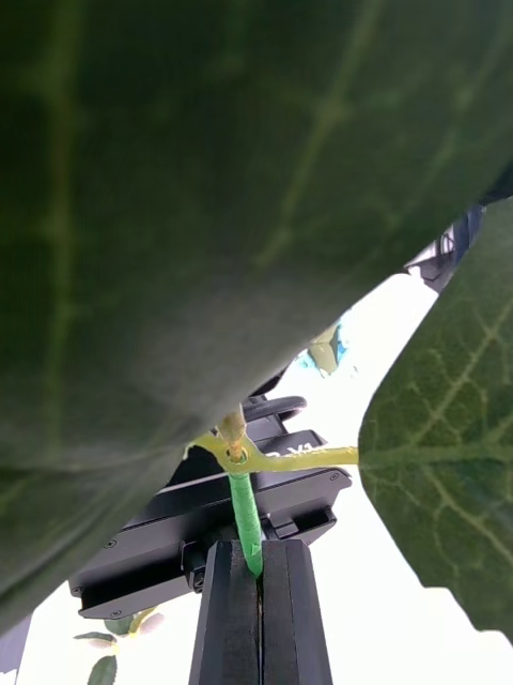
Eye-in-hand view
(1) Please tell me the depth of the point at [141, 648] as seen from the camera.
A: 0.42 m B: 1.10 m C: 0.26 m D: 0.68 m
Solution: A
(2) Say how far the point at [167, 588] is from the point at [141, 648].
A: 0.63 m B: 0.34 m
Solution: B
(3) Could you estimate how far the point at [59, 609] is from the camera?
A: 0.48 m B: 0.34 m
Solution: A
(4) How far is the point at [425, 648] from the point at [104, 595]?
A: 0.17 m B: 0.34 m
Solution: B
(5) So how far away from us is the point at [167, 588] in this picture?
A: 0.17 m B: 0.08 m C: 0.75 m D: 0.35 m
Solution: A
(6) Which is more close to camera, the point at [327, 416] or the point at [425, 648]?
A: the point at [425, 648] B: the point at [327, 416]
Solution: A
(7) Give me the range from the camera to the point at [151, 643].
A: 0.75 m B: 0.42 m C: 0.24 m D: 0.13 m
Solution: B
